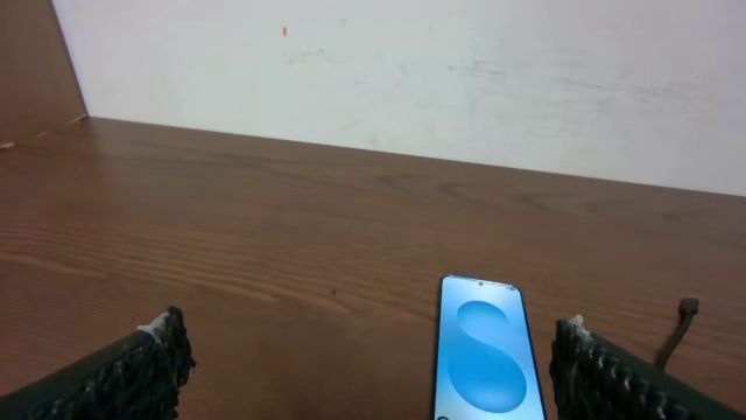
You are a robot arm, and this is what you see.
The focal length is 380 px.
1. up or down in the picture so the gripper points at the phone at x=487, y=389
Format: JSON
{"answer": "down"}
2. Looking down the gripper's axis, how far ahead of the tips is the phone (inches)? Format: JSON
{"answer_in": 4.3}
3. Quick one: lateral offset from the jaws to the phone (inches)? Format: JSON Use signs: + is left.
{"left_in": -3.1}
